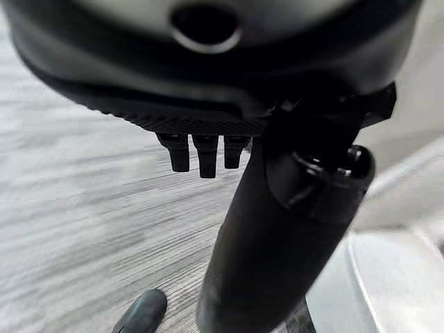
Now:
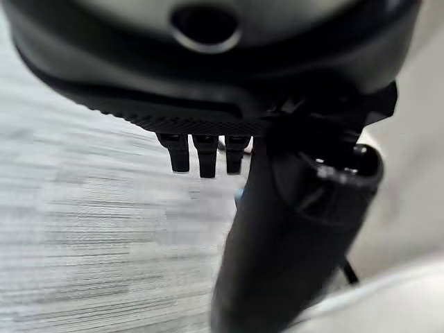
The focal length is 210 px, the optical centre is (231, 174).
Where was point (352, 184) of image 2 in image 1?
on the gripper
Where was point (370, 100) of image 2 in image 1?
on the gripper
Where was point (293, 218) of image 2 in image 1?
on the gripper
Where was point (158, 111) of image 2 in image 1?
on the gripper
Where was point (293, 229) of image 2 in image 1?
on the gripper
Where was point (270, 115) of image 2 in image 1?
on the gripper
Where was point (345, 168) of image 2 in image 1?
on the gripper
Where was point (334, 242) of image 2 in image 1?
on the gripper
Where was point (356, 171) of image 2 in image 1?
on the gripper
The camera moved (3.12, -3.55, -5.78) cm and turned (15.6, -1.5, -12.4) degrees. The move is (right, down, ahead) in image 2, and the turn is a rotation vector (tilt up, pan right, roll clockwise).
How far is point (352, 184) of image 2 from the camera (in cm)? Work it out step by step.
Match in image 1: it moves with the camera, so can't triangulate
Depth: about 7.0 cm
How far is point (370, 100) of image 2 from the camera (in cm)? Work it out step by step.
Match in image 1: it moves with the camera, so can't triangulate
Depth: about 6.7 cm
